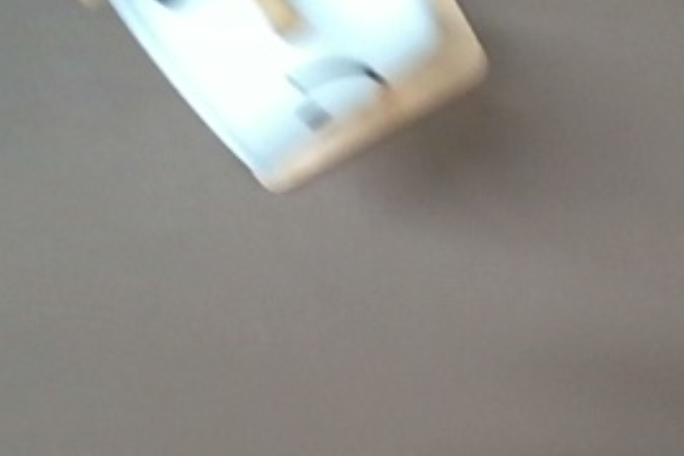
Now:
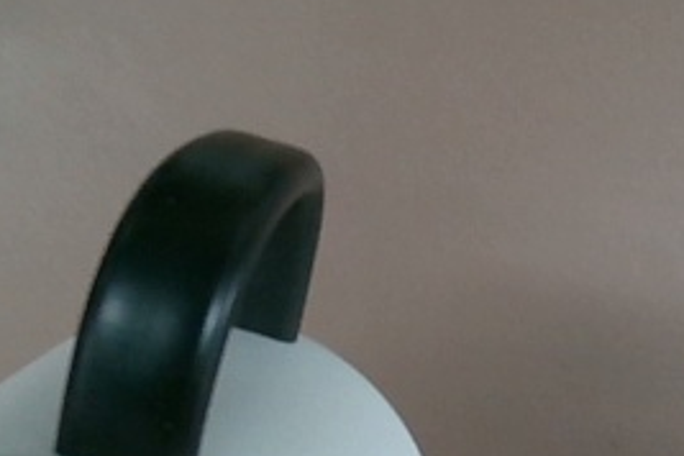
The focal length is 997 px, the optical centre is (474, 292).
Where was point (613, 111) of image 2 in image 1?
out of view
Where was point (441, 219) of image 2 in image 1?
out of view
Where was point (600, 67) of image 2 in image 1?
out of view
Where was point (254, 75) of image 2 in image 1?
out of view
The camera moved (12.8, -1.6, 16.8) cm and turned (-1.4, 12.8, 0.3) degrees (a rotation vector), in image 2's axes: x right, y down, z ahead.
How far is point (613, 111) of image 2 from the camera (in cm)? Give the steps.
In image 1: out of view, so can't triangulate
Depth ~ 50.5 cm
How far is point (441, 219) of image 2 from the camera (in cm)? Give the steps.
In image 1: out of view, so can't triangulate
Depth ~ 49.3 cm
